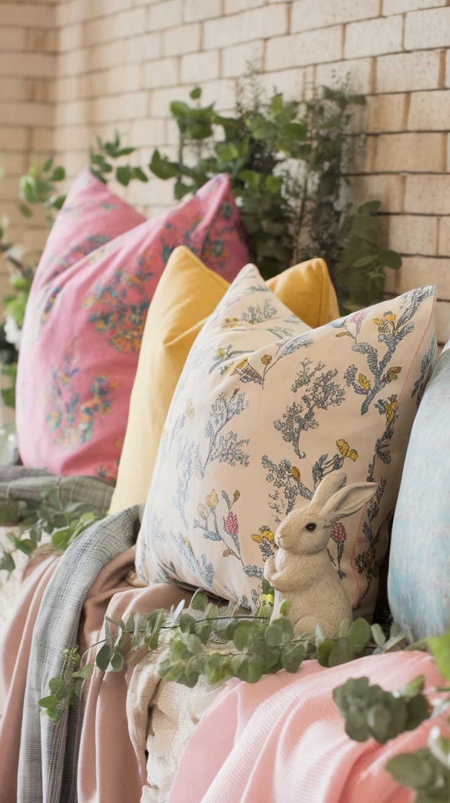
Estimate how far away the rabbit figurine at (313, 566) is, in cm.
227.1
